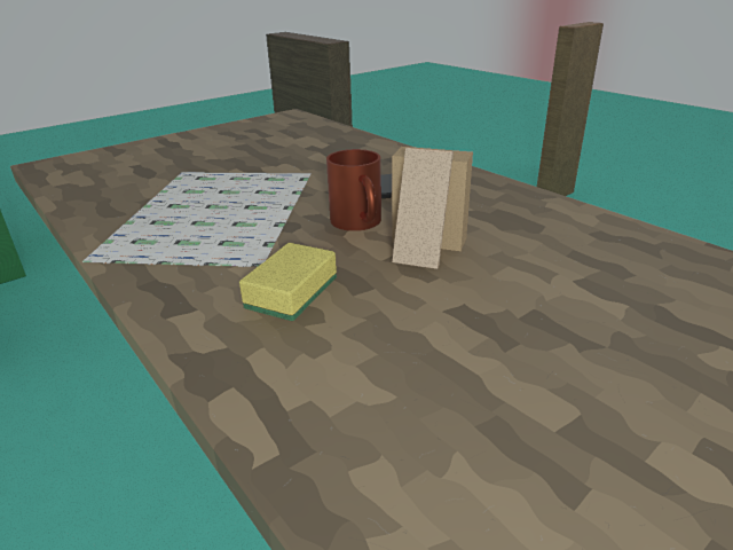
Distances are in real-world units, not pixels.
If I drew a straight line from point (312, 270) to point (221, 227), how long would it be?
219 millimeters
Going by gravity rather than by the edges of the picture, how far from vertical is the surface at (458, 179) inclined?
0 deg
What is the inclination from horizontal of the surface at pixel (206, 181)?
0 deg
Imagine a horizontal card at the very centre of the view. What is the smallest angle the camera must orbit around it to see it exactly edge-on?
30 deg
